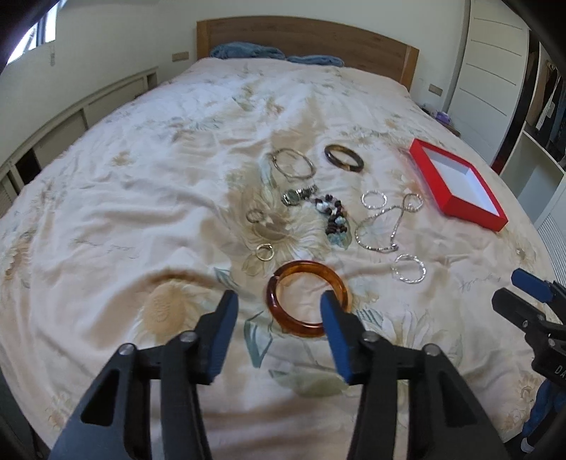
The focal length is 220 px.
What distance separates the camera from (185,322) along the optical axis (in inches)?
5.41

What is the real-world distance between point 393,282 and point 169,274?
21.1 cm

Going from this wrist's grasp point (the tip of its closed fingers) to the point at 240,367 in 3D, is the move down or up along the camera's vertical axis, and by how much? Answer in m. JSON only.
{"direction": "down", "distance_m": 0.055}

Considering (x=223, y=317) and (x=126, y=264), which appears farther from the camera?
(x=126, y=264)

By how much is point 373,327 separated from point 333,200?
0.17m

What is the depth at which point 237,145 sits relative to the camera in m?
0.32

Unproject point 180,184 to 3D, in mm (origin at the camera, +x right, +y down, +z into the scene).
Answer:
(-128, -69, 252)

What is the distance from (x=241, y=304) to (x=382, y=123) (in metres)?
0.63

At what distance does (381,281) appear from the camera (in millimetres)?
204

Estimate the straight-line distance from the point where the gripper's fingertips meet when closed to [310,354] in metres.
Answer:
0.06

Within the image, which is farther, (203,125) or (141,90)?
(141,90)

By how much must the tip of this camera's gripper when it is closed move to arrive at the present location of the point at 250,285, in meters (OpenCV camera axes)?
(-0.026, 0.006, 0.057)

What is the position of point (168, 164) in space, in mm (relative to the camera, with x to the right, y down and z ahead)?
(-166, -111, 280)

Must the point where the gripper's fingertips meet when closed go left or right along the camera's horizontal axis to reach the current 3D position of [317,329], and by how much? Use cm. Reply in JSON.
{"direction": "right", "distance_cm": 3.0}

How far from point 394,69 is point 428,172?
5.693 feet

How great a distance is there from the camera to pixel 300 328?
0.17m

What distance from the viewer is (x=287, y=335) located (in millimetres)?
161

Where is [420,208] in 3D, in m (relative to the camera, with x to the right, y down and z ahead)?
(0.223, -0.048, 0.293)

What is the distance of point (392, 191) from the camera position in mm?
308

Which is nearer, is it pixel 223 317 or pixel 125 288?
pixel 223 317

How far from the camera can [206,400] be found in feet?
0.34

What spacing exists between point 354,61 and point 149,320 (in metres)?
1.99

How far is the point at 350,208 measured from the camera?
0.907 feet

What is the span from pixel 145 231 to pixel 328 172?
275 mm

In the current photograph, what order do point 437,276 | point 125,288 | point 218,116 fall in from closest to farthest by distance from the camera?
1. point 125,288
2. point 437,276
3. point 218,116

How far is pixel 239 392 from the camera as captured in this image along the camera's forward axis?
0.11 m

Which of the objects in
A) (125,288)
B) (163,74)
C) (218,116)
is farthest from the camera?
(163,74)
